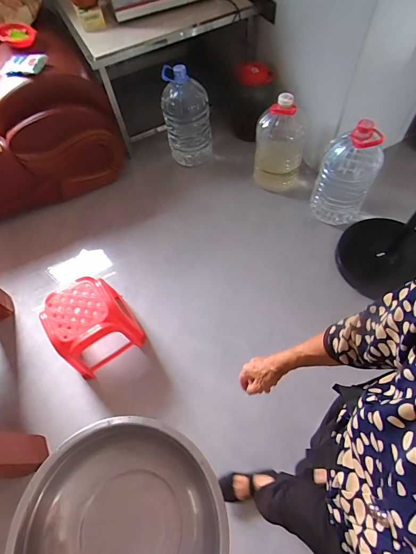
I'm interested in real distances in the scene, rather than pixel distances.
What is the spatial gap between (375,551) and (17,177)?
1.764 metres

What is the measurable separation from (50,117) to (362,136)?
1.275 meters

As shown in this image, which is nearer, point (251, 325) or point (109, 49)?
point (251, 325)

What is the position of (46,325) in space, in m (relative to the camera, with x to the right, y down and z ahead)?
(-0.571, 0.172, 1.163)

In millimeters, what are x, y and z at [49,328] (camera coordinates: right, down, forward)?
(-549, 178, 1144)

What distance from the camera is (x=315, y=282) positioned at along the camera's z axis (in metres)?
1.486

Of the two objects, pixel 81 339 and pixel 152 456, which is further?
pixel 81 339

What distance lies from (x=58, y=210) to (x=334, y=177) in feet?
4.572

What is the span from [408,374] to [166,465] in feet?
1.155

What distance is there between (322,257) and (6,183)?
1527 millimetres

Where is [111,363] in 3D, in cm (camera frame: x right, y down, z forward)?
(-37.4, 33.7, 127.7)

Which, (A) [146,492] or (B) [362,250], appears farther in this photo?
(B) [362,250]

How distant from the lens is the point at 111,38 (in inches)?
59.97

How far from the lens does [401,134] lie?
69.53 inches

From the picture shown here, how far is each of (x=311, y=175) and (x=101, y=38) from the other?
3.904 feet

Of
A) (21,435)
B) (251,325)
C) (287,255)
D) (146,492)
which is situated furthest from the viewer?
(287,255)

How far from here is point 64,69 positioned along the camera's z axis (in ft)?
4.409

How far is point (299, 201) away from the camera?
5.508ft

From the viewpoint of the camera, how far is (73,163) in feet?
5.234

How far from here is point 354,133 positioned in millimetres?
1264

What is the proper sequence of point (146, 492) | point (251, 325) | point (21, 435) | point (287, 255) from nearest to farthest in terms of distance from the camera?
point (146, 492), point (21, 435), point (251, 325), point (287, 255)

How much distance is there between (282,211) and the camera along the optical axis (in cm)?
165.9

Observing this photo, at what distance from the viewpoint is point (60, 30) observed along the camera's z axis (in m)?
1.709
